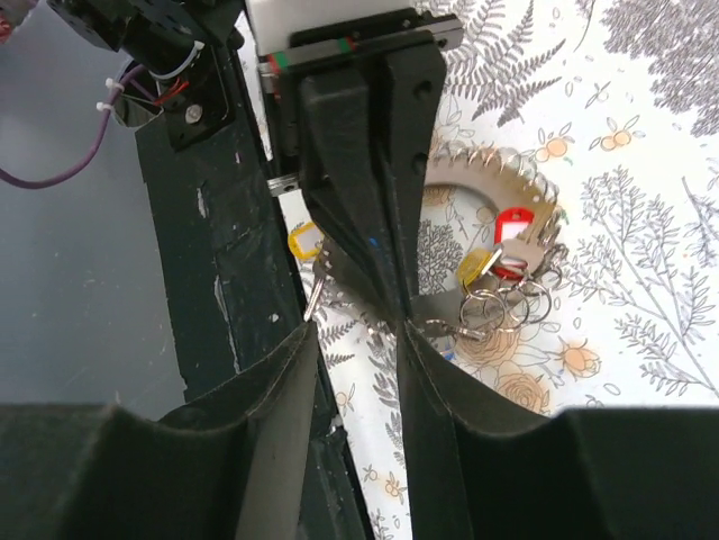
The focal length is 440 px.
Question: Estimate how far from the lens the spot at pixel (218, 114) is. I need it in cm.
Answer: I'd estimate 39.6 cm.

Question: Work out how far the spot at pixel (185, 165) is from the spot at pixel (218, 114). I need it in cm.
Answer: Just about 5.6 cm.

Question: Which has the larger distance to the camera, the spot at pixel (680, 266) or the spot at pixel (448, 147)?
Answer: It would be the spot at pixel (448, 147).

Question: Taking 40 cm as the threshold, is the spot at pixel (375, 464) beyond it from the camera? (yes/no)
Answer: No

